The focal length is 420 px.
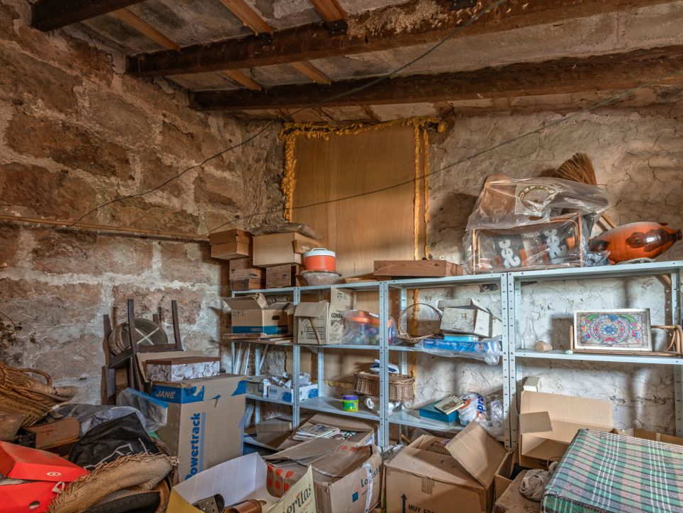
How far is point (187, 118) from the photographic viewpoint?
9.99ft

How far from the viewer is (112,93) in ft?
8.45

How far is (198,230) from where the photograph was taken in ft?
10.0

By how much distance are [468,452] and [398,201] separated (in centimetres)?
156

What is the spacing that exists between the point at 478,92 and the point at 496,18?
0.60 m

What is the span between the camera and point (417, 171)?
8.97 feet

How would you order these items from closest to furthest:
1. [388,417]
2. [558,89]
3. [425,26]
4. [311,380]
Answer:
[425,26] → [558,89] → [388,417] → [311,380]

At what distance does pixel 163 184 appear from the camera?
2846 mm

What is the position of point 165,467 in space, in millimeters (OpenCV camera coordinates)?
(-652, 779, 1528)

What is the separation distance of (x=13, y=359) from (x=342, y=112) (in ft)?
7.75

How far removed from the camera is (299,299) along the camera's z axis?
2800 mm

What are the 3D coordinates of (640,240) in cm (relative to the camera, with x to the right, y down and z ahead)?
(127, -7, 184)

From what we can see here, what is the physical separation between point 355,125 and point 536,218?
4.85 feet

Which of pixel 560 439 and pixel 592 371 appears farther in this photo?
pixel 592 371

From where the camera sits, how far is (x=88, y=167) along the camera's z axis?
2.42m

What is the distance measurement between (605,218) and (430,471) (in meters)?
1.47

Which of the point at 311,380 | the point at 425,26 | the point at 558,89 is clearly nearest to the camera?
the point at 425,26

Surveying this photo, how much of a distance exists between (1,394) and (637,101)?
3098 millimetres

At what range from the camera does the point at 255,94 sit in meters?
2.73

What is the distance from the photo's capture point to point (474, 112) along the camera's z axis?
8.41 feet

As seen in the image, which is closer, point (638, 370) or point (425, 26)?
point (425, 26)

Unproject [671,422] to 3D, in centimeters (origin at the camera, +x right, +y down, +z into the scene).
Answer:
(148, 74, 195)

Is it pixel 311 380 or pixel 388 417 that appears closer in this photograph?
pixel 388 417
